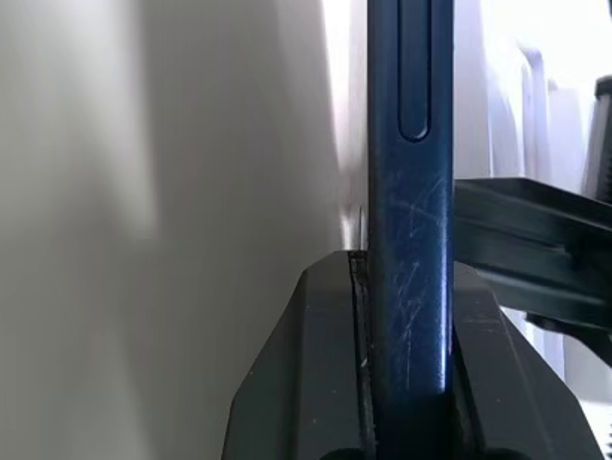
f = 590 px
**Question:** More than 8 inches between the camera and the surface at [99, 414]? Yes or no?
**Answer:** No

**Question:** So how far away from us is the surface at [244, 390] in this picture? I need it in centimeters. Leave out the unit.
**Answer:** 6.6

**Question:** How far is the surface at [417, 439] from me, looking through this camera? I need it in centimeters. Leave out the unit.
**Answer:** 6.2

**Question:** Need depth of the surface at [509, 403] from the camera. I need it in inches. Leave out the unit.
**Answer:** 2.4

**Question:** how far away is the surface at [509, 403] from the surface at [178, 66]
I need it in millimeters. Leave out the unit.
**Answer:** 79

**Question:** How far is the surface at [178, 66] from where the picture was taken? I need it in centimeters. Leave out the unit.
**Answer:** 10.5

